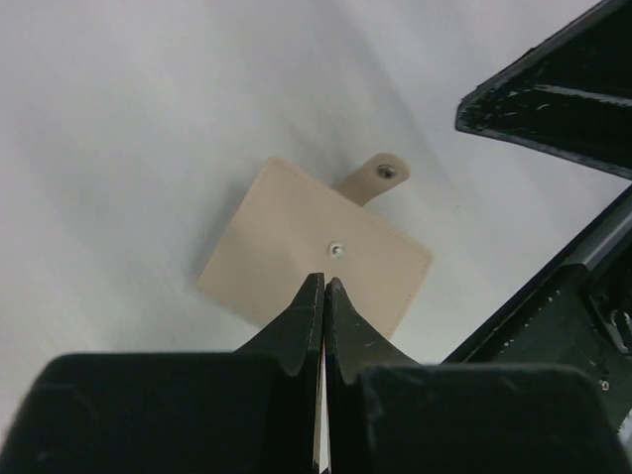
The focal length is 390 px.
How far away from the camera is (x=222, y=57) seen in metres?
0.218

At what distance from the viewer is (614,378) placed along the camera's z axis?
0.290m

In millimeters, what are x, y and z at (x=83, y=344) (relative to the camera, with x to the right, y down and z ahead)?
(-106, 49, 177)

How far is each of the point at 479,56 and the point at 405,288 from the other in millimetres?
198

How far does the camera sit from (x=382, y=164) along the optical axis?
0.670ft

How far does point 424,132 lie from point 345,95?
6.1 centimetres

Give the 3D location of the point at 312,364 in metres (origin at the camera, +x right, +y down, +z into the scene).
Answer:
(-0.001, 0.023, 0.070)

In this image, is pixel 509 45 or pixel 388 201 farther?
pixel 509 45

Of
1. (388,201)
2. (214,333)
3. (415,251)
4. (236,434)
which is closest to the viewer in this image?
(236,434)

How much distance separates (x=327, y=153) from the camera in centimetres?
23.5

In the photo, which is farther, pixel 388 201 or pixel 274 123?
pixel 388 201

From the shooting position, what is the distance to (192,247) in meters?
0.200

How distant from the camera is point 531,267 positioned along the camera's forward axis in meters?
0.286

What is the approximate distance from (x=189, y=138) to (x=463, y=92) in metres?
0.199

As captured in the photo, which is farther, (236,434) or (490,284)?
(490,284)

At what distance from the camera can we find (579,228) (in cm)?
31.1

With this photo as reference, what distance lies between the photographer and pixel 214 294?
188 millimetres

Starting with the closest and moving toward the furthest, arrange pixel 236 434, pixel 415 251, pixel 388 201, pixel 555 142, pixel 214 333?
pixel 236 434 → pixel 555 142 → pixel 214 333 → pixel 415 251 → pixel 388 201

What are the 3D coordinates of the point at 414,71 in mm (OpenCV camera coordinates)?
(68, -115, 267)

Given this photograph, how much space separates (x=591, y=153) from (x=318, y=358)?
14.1 centimetres

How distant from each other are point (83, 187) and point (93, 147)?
0.021 m

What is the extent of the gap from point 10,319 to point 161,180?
0.089 meters

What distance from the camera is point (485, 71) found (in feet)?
0.961
